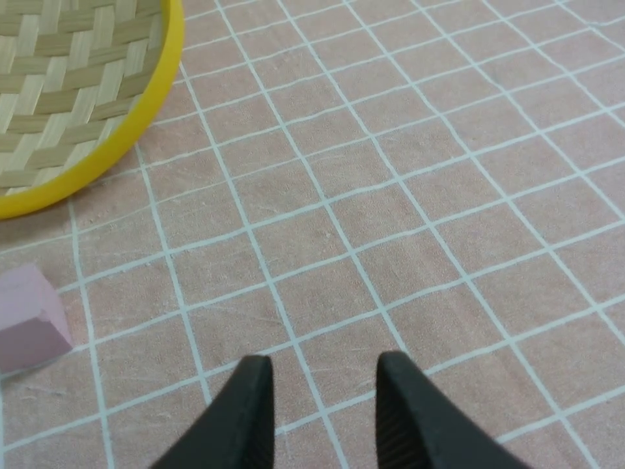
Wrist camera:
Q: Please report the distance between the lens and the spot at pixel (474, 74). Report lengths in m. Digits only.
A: 0.411
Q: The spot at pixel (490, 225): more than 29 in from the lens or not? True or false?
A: False
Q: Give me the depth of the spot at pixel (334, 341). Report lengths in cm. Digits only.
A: 28.9
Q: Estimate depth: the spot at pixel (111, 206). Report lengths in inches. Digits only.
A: 14.2
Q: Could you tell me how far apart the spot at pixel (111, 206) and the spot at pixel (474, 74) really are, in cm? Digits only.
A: 25.6
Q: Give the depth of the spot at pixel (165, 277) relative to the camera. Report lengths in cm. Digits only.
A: 32.1
